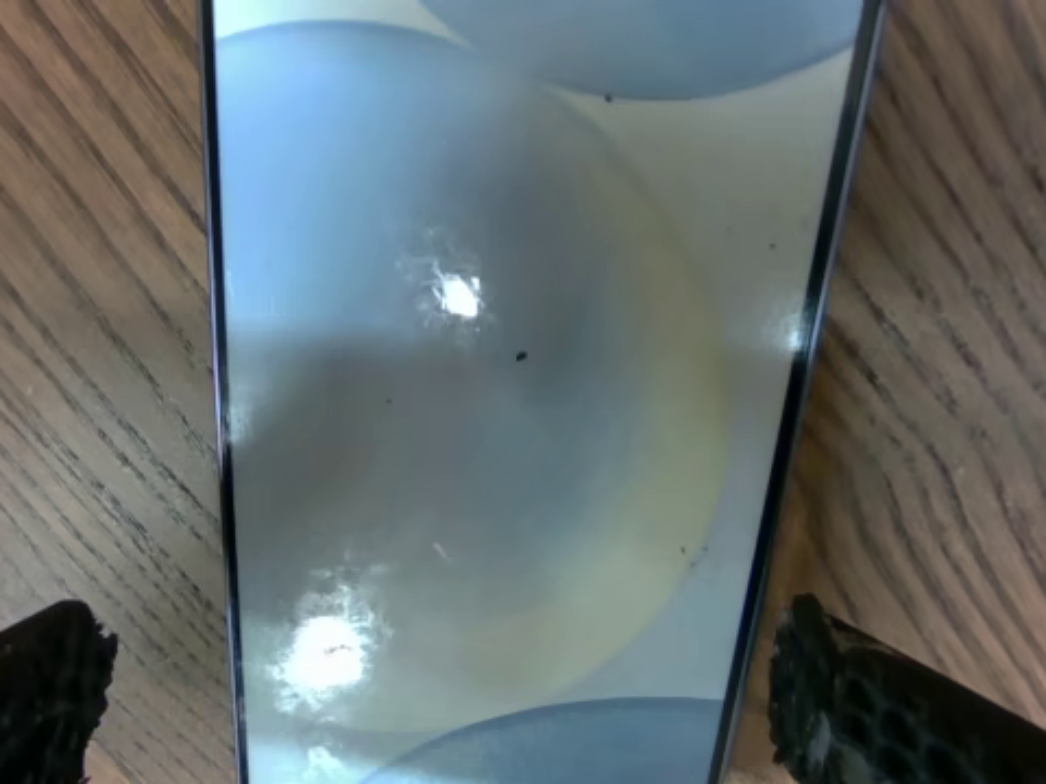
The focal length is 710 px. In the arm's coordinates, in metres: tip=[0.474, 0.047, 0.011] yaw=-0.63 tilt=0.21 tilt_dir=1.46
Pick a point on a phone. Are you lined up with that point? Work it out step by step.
Phone: pixel (526, 177)
Going straight down, the gripper lands at: (447, 616)
Gap right in the image ≈ 0.009 m
Gap up in the image ≈ 0.061 m
Image right, in the arm's axes = (cos(yaw), sin(yaw)) = (cos(-0.63), sin(-0.63)) = (0.808, -0.589)
Image up, in the arm's axes = (-sin(yaw), cos(yaw)) = (0.589, 0.808)
Move = gap right × image right + gap up × image up = 0.009 × (0.808, -0.589) + 0.061 × (0.589, 0.808) = (0.043, 0.044) m
Target = tip + move = (0.474, 0.047) + (0.043, 0.044) = (0.517, 0.091) m
Distance to move = √(0.043² + 0.044²) = 0.062 m
Lined up (within 0.02 m)? 0.062 ≥ 0.02, so no
